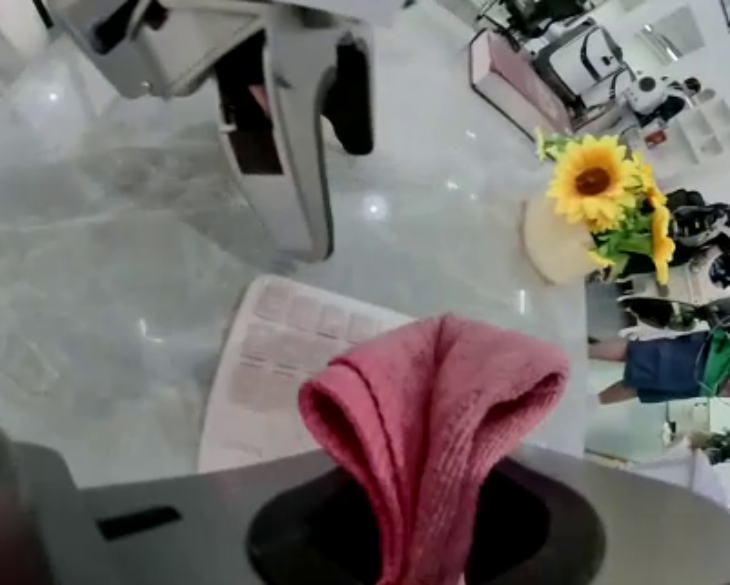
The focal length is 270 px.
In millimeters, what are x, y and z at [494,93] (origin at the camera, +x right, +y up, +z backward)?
(170, 292, -316)

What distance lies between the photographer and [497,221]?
0.895ft

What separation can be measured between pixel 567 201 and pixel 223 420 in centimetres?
31.1

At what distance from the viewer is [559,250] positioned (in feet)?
0.820

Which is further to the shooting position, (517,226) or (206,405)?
(517,226)

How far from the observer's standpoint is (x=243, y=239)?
167 mm

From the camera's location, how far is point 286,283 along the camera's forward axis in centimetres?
16.2

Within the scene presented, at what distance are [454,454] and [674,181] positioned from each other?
12.023 ft

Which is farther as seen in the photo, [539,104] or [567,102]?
[567,102]

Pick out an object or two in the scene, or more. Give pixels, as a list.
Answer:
- cloth (428, 392)

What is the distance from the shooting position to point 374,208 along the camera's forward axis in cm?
21.0

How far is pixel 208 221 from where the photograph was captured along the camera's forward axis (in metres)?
0.161

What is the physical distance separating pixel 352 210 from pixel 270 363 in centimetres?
12.0

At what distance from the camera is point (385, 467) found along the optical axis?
0.068m

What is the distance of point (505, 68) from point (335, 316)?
41.7 cm

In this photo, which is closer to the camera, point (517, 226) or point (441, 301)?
point (441, 301)

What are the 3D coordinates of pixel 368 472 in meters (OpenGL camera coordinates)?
(-0.001, -0.051, -0.071)

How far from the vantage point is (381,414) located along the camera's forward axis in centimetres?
7.3
